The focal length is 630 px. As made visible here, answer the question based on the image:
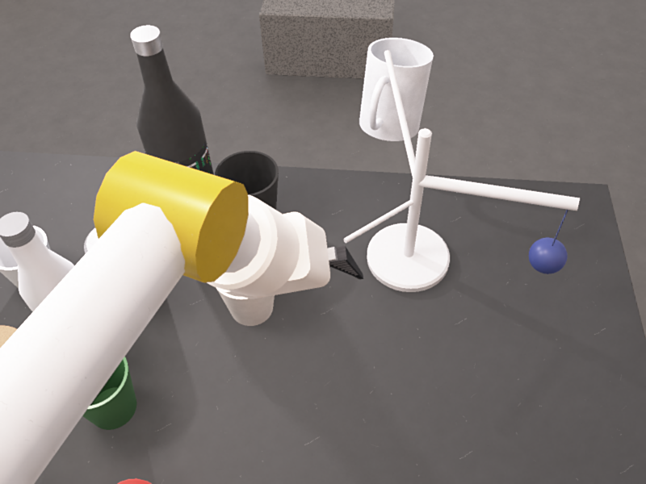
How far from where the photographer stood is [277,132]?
2.168 meters

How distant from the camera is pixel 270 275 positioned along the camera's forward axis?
430mm

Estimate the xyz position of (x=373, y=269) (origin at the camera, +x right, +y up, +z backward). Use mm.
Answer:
(66, -36, -822)

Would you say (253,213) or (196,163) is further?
(196,163)

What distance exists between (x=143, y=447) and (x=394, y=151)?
1.562m

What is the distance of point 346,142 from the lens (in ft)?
6.989

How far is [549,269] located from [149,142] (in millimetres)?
487

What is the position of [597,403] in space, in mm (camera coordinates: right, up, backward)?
(311, -183, -714)

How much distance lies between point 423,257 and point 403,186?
0.469ft

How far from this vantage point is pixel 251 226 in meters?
0.411

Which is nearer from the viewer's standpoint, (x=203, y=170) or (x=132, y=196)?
(x=132, y=196)

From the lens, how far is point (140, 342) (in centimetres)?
77.6

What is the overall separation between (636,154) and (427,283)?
1.580 m

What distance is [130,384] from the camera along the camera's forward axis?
0.679 m

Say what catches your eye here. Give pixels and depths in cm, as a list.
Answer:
- mug [383, 89]: 83.6 cm
- ball [547, 256]: 72.1 cm

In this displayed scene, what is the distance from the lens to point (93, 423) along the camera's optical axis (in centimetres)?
68.9

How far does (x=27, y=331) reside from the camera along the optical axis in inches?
10.69

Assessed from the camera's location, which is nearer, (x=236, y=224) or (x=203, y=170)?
(x=236, y=224)
